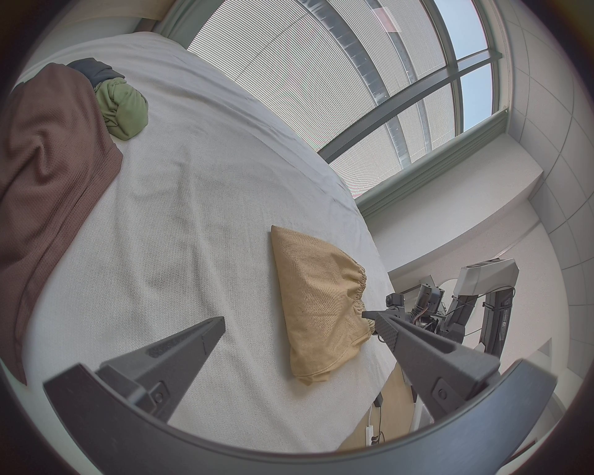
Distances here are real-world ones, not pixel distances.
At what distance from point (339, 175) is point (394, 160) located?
25.66 inches

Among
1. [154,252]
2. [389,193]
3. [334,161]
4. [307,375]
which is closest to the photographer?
[154,252]

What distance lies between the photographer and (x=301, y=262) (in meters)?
0.243

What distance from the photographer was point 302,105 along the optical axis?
100.6cm

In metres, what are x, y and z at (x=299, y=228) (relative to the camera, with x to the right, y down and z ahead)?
(0.007, -0.023, 0.381)

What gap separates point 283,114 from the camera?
1042 mm

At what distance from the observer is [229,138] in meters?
0.333

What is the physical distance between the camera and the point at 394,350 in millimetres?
68

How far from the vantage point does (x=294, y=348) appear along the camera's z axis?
179 mm

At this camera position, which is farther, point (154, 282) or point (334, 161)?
point (334, 161)

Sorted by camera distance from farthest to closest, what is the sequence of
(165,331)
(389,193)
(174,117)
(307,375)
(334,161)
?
(389,193) > (334,161) > (174,117) > (307,375) > (165,331)

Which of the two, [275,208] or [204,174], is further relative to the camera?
[275,208]

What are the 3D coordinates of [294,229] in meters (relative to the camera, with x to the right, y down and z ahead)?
(-0.003, -0.019, 0.366)

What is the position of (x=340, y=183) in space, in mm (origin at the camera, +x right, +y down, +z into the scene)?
(378, -463, 1290)

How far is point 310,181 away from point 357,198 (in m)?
1.411

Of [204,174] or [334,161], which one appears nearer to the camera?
[204,174]

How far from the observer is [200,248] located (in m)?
0.180

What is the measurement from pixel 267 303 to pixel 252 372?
3.69 inches

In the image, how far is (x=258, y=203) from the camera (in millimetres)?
311

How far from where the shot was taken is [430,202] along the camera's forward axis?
5.210 feet

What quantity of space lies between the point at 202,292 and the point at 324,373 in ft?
0.581

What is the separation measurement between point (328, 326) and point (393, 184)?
190.7 cm

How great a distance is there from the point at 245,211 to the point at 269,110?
90.4 centimetres
